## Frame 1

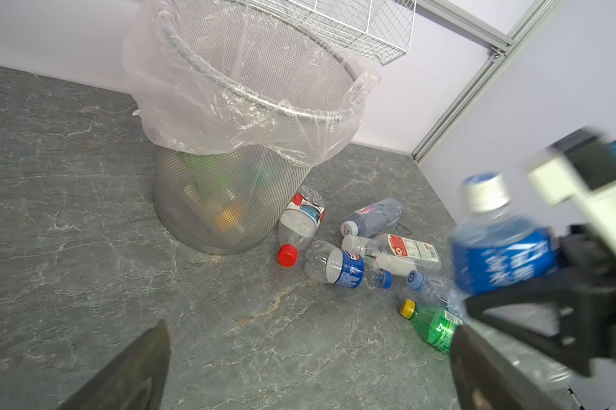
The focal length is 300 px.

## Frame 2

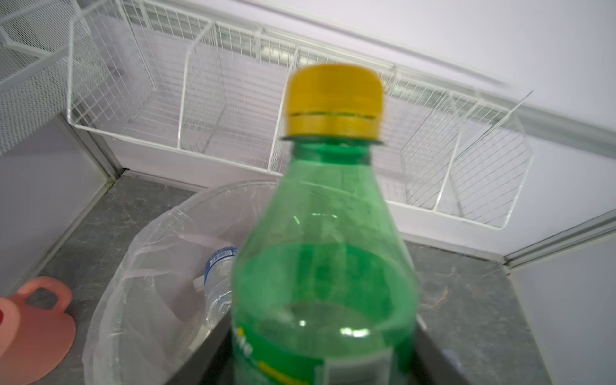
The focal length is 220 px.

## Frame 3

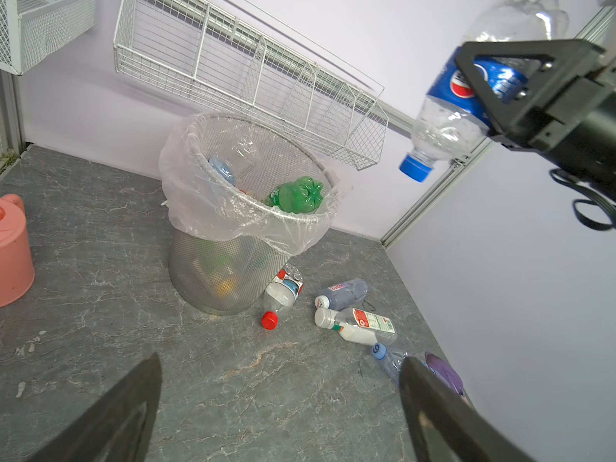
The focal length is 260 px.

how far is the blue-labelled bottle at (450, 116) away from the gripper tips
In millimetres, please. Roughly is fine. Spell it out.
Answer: two hundred seventy-seven millimetres
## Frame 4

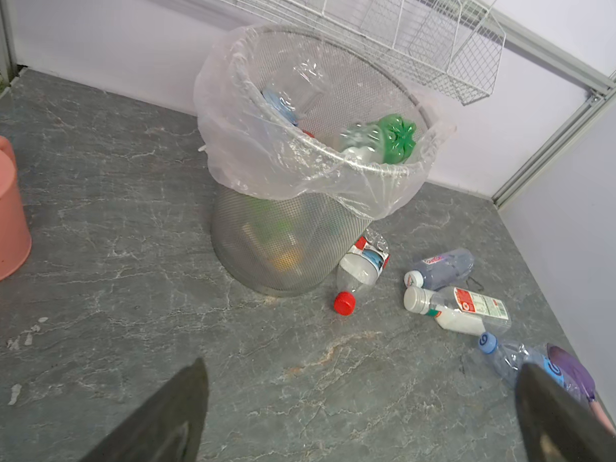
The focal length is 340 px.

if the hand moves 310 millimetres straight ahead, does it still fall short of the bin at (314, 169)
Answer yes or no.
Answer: no
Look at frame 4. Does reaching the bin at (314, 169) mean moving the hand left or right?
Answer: left
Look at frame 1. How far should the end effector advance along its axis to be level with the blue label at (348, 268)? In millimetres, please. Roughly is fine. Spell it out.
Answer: three hundred nineteen millimetres
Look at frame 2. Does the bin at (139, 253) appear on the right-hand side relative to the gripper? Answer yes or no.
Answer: no
